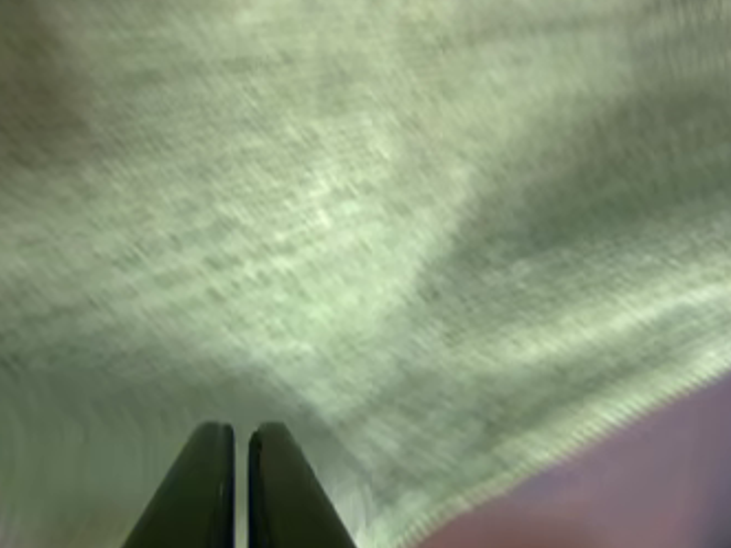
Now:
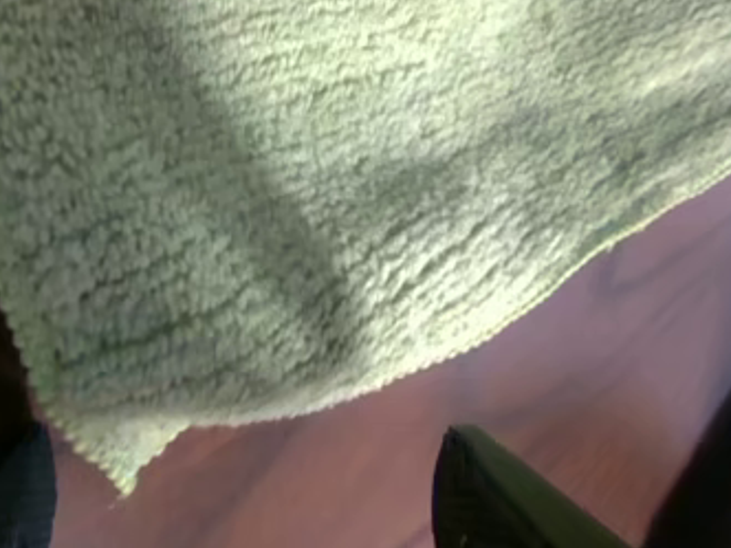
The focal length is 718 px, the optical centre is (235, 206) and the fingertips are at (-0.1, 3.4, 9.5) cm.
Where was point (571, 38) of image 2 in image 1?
[457, 307]
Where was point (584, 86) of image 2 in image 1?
[468, 350]
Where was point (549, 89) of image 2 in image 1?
[433, 352]
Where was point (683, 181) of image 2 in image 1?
[541, 443]
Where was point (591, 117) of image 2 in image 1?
[473, 380]
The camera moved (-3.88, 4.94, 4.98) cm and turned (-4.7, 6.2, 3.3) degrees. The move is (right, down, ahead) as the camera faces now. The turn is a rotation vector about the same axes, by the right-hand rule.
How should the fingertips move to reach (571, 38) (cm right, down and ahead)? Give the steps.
In image 1: (457, 307)
Lens distortion: small
Corrected for the turn = (457, 307) rotated by (4.7, -6.2, -3.3) degrees = (377, 235)
Parallax in y = 235 - 38 = 197 px
Pixels from centre = 235 - 206 = 29 px
Depth = (focal length * move down - pixels from centre * move ahead) / parallax = (718 * 4.94 - 29 * 4.98) / 197 = (3546.92 - 144.42) / 197 = 3402.5 / 197 = 17.3 cm
Right of the camera = (x - centre x) * depth / focal length = (571 - 235) * 17.3 / 718 = 8.1 cm
Down from the camera = (y - centre y) * depth / focal length = (38 - 206) * 17.3 / 718 = -4.0 cm
From the fingertips = (right, down, depth) - fingertips = (8.1, -4.0, 17.3) - (-0.1, 3.4, 9.5) = (8.2, -7.4, 7.8) cm
Between the fingers? no
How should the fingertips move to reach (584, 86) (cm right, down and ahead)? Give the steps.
In image 1: (468, 350)
Lens distortion: small
Corrected for the turn = (468, 350) rotated by (4.7, -6.2, -3.3) degrees = (388, 276)
Parallax in x = 388 - 584 = -196 px
Pixels from centre = 388 - 235 = 153 px
Depth = (focal length * move right - pixels from centre * move ahead) / parallax = (718 * (-3.88) - 153 * 4.98) / (-196) = (-2785.84 - 761.94) / (-196) = -3547.78 / (-196) = 18.1 cm
Right of the camera = (x - centre x) * depth / focal length = (584 - 235) * 18.1 / 718 = 8.8 cm
Down from the camera = (y - centre y) * depth / focal length = (86 - 206) * 18.1 / 718 = -3.0 cm
From the fingertips = (right, down, depth) - fingertips = (8.8, -3.0, 18.1) - (-0.1, 3.4, 9.5) = (8.9, -6.4, 8.6) cm
Between the fingers? no
